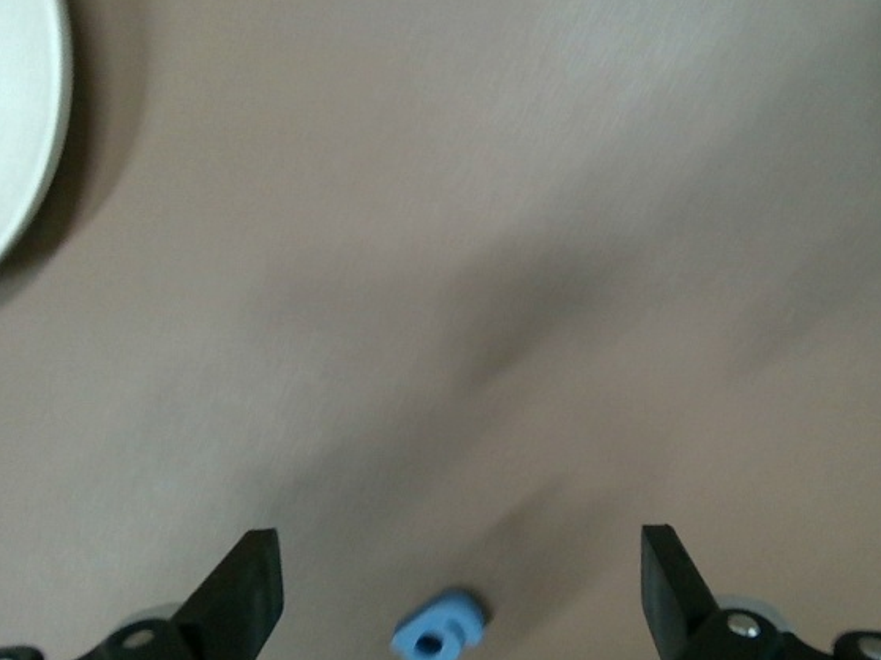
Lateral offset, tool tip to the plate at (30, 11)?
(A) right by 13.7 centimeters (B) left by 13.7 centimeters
B
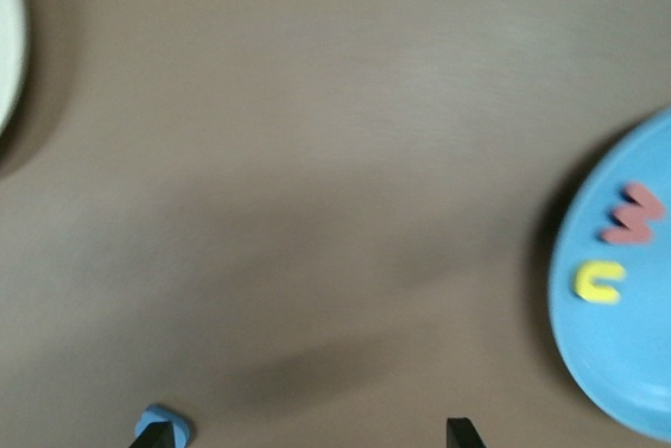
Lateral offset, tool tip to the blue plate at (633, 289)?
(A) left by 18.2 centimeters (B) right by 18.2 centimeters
B
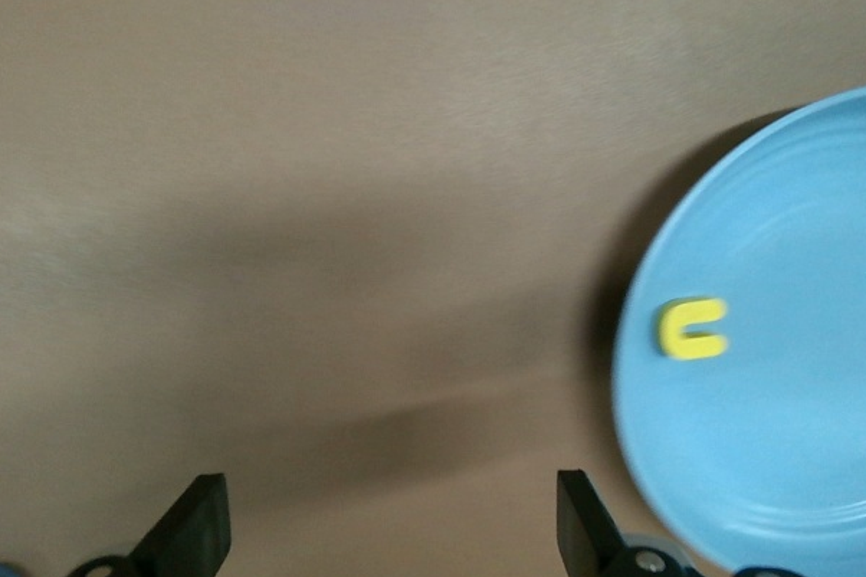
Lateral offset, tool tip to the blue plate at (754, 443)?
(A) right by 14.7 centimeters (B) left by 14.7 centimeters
A
